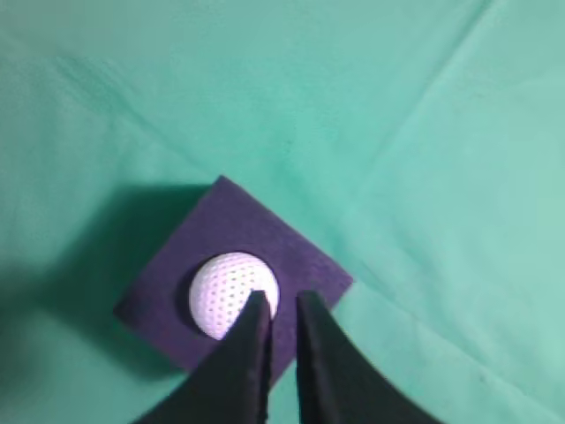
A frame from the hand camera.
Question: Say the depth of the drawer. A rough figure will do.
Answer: I'd need a view that shows the drawer, and this one doesn't.

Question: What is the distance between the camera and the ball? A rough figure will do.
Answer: 19 cm.

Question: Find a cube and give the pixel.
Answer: (297, 252)

